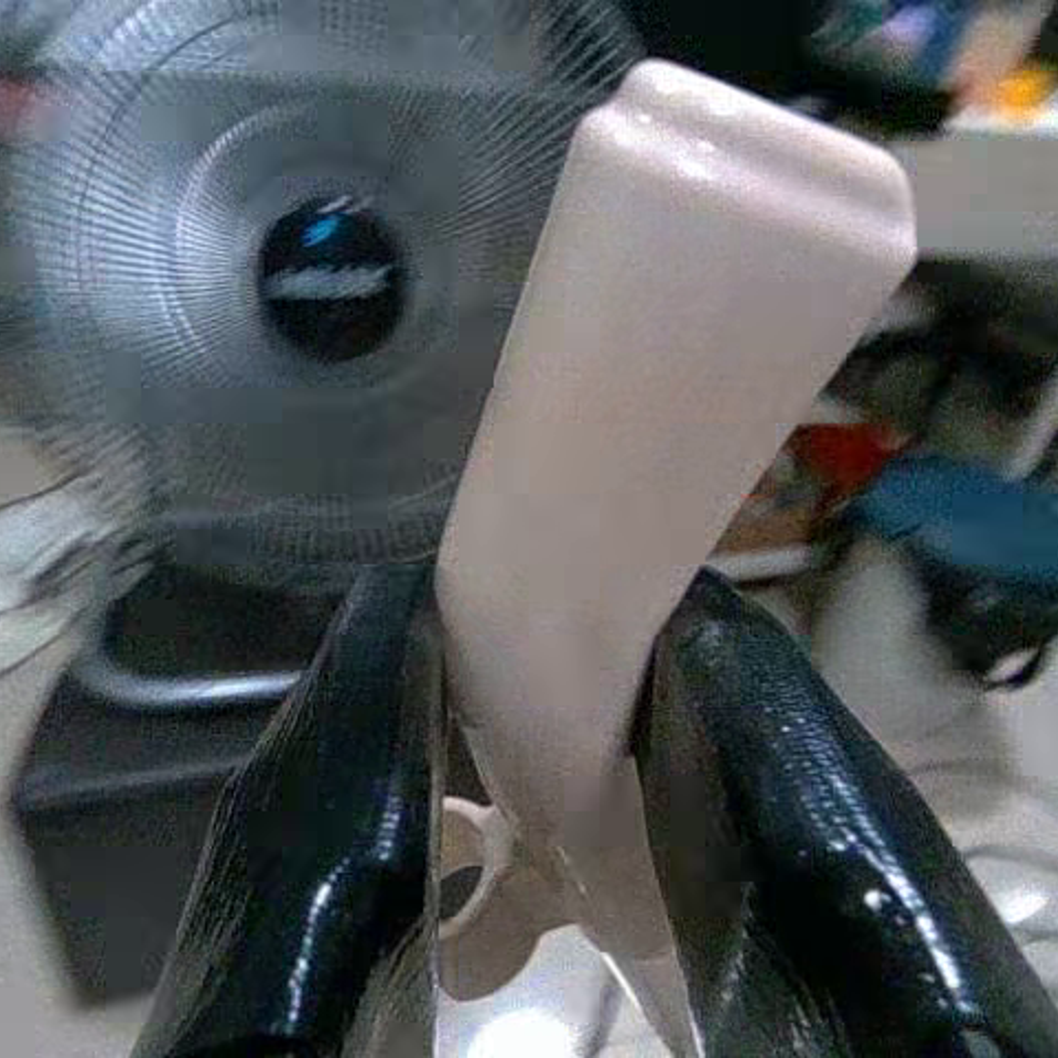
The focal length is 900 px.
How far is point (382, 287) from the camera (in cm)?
56.7
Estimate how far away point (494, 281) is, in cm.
59.7
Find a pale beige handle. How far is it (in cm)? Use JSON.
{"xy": [671, 375], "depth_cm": 6.6}
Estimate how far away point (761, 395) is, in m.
0.066
